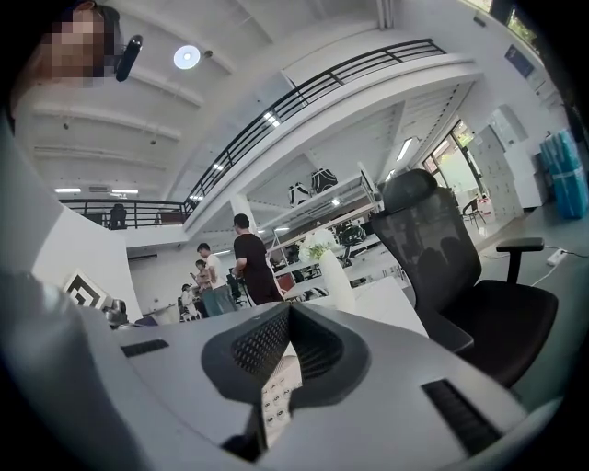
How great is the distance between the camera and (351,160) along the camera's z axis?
3055 mm

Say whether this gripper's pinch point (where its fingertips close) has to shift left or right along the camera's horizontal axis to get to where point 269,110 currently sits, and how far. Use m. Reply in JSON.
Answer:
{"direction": "left", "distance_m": 0.458}

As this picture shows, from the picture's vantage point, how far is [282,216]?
2156 millimetres

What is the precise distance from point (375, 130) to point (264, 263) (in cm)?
317.1

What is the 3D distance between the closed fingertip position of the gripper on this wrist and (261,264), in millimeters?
1527

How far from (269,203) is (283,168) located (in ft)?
5.197

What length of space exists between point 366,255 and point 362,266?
32.7 centimetres

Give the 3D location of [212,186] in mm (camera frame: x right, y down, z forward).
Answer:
(-2110, -1234, 3204)

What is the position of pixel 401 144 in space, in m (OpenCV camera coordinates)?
(2.726, -2.245, 2.616)

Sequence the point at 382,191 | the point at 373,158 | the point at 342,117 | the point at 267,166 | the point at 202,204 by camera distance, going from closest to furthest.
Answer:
1. the point at 382,191
2. the point at 342,117
3. the point at 267,166
4. the point at 202,204
5. the point at 373,158

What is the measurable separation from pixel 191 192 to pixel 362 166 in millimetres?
4324

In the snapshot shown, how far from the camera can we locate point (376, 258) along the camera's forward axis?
79.27 inches

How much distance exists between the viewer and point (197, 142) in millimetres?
3391

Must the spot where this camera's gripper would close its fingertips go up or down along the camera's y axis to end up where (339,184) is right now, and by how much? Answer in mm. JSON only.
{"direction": "up", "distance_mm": 696}

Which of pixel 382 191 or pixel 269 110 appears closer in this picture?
pixel 382 191

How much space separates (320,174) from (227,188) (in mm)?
1776

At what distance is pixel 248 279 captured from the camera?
1.512 m

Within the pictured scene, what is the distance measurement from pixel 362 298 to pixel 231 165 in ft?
10.600

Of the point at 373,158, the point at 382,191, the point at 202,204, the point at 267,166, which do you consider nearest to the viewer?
the point at 382,191

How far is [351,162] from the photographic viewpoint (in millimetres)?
3135

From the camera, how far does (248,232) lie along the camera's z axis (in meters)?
1.685

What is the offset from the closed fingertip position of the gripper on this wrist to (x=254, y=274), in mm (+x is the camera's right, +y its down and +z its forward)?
(-435, 410, 1401)

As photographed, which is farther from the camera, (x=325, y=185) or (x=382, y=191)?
(x=325, y=185)

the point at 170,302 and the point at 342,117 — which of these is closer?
the point at 342,117

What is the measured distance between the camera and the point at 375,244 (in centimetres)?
220.1

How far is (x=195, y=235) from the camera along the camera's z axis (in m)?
3.391

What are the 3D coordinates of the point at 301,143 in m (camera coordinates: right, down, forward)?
(0.111, -1.271, 1.763)
